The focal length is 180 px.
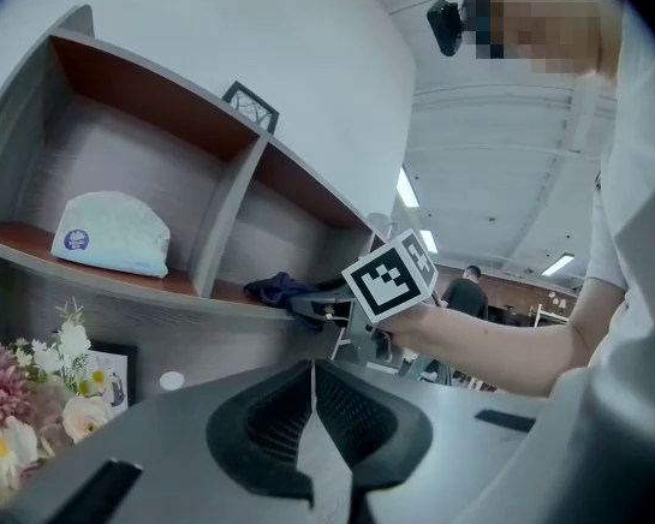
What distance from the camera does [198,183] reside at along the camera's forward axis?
9.71 inches

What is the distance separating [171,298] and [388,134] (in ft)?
2.953

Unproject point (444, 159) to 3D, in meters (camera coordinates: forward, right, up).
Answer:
(1.898, 1.464, 1.283)

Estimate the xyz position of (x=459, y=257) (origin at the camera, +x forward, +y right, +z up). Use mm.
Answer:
(4325, 3559, 129)

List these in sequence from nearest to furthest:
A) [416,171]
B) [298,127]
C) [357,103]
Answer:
[298,127]
[357,103]
[416,171]

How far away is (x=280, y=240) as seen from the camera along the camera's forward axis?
1.295ft

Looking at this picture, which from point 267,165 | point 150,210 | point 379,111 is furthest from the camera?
point 379,111

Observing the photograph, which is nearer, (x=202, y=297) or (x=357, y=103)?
(x=202, y=297)

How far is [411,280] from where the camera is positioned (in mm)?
162

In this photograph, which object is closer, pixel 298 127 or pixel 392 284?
pixel 392 284

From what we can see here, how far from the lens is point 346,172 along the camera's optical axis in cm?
51.0

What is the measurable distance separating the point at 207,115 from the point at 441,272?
5.594m

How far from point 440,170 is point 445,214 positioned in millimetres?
1215

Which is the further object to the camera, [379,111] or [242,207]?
[379,111]

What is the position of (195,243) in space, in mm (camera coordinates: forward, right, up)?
(254, -216, 32)

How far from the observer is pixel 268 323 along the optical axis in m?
0.403

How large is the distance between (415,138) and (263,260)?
233.7 cm

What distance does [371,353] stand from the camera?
0.223 meters

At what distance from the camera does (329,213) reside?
39.7 centimetres

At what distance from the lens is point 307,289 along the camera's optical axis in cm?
27.7

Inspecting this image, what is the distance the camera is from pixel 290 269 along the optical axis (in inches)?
16.85

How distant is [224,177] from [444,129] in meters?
2.272

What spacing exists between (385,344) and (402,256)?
0.128 m
